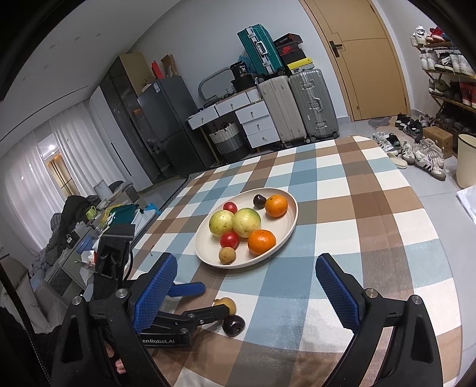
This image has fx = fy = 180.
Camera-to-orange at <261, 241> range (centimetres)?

24.9

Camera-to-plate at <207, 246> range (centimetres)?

33.2

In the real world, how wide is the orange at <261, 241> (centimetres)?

4.0

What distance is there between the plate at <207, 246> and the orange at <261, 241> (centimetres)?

12.9

